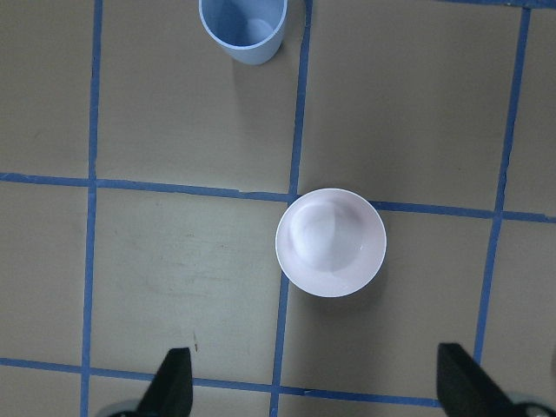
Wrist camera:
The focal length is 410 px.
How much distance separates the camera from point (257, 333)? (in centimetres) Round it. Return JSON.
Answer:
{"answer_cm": 50}
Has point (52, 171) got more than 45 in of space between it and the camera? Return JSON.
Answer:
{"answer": false}
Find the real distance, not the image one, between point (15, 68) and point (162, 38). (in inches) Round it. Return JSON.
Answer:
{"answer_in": 7}
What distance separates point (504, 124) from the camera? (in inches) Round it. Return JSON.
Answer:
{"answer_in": 18}
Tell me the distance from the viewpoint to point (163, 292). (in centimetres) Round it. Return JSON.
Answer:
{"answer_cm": 50}
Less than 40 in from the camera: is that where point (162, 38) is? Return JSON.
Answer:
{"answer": true}
